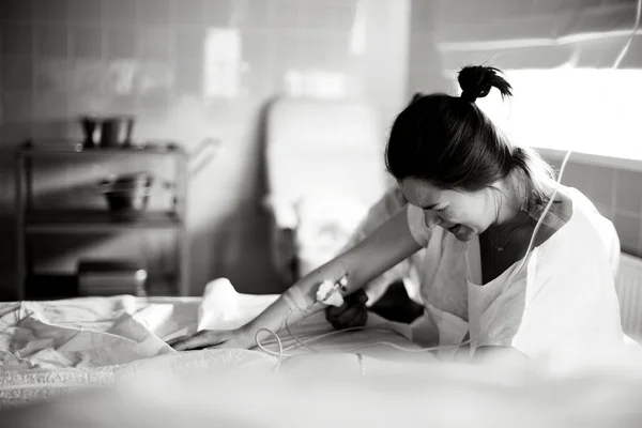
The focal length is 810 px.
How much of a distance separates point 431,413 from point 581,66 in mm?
1024

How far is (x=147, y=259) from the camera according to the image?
12.3 ft

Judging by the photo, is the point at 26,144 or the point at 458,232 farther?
the point at 26,144

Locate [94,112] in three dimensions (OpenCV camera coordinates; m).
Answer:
(-1.02, -0.45, 3.62)

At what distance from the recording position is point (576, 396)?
847 mm

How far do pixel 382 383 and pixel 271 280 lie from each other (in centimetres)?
300

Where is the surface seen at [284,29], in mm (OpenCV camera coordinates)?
(-172, -858, 3750)

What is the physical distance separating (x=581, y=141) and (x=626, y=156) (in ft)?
0.35

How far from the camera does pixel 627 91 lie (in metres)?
1.54

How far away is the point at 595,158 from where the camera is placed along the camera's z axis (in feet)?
5.20

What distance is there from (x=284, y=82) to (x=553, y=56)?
212 cm

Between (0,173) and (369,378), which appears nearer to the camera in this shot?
(369,378)

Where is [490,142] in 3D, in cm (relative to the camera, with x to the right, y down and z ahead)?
(31, -13, 147)

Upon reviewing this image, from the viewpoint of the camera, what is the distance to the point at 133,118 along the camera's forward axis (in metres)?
3.46

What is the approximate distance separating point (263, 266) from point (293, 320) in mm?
2125

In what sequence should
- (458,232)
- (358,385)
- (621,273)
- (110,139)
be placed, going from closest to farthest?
(358,385) < (458,232) < (621,273) < (110,139)

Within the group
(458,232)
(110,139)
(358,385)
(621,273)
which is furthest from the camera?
(110,139)

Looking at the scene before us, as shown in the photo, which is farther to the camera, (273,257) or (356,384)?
(273,257)

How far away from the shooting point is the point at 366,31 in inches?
151

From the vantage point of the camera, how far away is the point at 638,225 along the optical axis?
210 centimetres

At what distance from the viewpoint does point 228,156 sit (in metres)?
3.77

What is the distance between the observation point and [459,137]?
1441 mm

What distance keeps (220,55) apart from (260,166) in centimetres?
54
